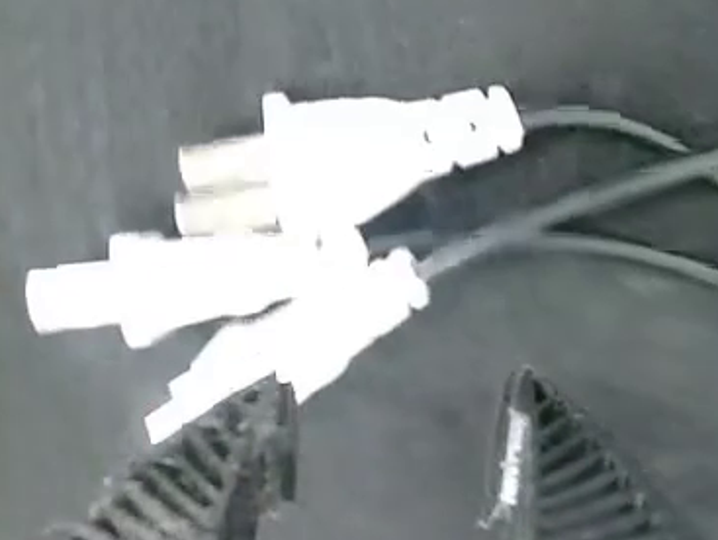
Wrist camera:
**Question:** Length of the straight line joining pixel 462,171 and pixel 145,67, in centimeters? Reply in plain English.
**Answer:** The 3D distance between pixel 462,171 and pixel 145,67 comes to 5.4 centimeters.

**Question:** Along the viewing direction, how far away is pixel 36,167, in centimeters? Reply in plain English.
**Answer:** The camera sees pixel 36,167 at a depth of 15.2 centimeters.

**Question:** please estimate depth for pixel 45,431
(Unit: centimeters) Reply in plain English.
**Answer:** The distance between the lens and pixel 45,431 is 17.1 centimeters.

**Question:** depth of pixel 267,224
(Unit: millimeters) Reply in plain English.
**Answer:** Pixel 267,224 has a depth from the camera of 141 millimeters.

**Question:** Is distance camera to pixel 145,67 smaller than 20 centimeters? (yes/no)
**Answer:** yes

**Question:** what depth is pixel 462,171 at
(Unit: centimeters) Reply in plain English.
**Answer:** From the viewpoint of this photo, pixel 462,171 is 14.4 centimeters away.

